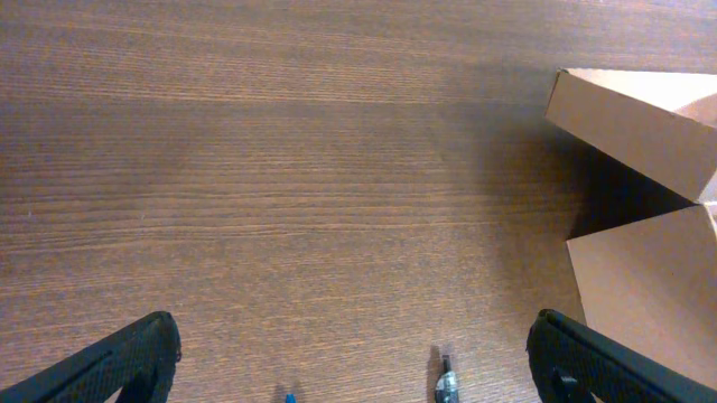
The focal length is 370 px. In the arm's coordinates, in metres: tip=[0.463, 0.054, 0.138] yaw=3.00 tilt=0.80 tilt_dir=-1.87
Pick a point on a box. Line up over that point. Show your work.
Box: pixel (641, 113)
Where the gripper would land: (320, 328)
Gap right in the picture: about 0.179 m
Gap up in the picture: about 0.124 m
Picture right, in the arm's axes = (cos(yaw), sin(yaw)) = (cos(3.00), sin(3.00)) = (-0.990, 0.141)
Picture up, in the arm's axes = (-sin(yaw), cos(yaw)) = (-0.141, -0.990)
Move = gap right * picture right + gap up * picture up = 0.179 * (-0.990, 0.141) + 0.124 * (-0.141, -0.990) = (-0.195, -0.098) m
New position = tip + move = (0.463, 0.054) + (-0.195, -0.098) = (0.268, -0.044) m
Length of the move = sqrt((-0.195)^2 + (-0.098)^2) = 0.218 m
Already lined up (within 0.02 m)? 0.218 >= 0.02, so no
